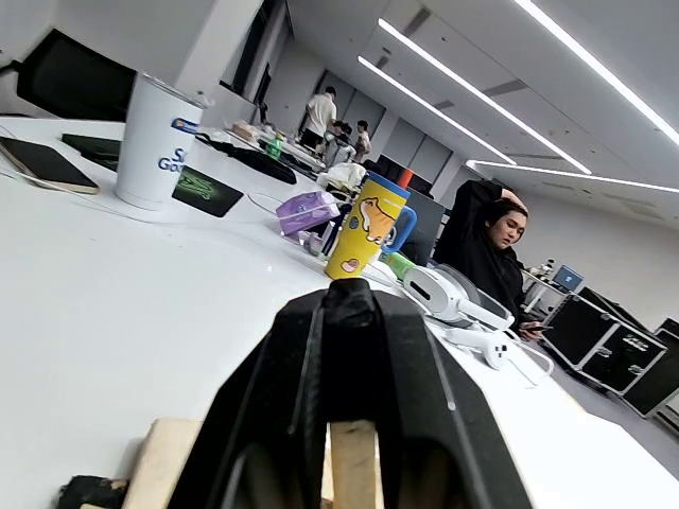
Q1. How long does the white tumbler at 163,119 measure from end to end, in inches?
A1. 6.6 inches

